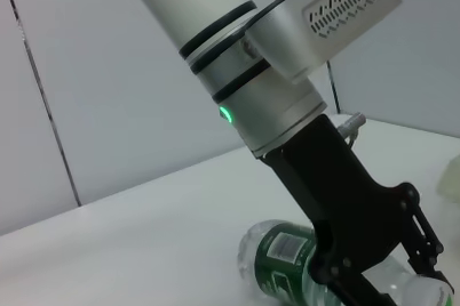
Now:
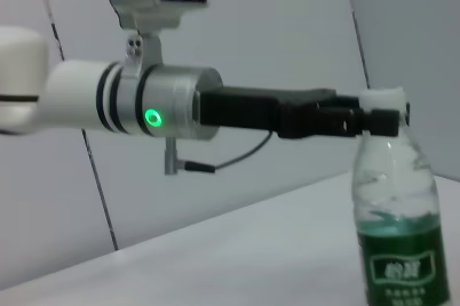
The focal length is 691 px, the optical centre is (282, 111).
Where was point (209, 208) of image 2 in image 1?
[171, 162]
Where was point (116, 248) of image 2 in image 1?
[79, 204]
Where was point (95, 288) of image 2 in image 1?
[62, 241]
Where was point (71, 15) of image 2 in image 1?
out of view
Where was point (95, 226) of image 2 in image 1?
[57, 183]
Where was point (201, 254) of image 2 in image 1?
[166, 204]
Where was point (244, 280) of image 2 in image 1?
[210, 225]
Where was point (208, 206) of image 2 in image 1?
[170, 160]
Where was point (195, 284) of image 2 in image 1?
[162, 232]
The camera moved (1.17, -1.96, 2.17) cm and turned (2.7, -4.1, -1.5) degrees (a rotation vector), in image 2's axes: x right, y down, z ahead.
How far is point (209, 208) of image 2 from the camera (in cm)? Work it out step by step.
In image 1: (171, 162)
Lens distortion: small
Without the rotation = (171, 162) rotated by (-2.7, 4.1, 1.5) degrees = (219, 192)
Parallax in y = 192 − 208 = -16 px
Pixels from centre = 192 − 111 = 81 px
Depth = (focal length × move down − pixels from centre × move ahead) ÷ parallax = (691 × (-1.96) − 81 × 2.17) ÷ (-16) = (-1354.36 − 175.77) ÷ (-16) = -1530.13 ÷ (-16) = 95.6 cm
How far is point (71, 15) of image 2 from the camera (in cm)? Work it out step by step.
In image 1: out of view, so can't triangulate
Depth by eye ≈ 86.0 cm
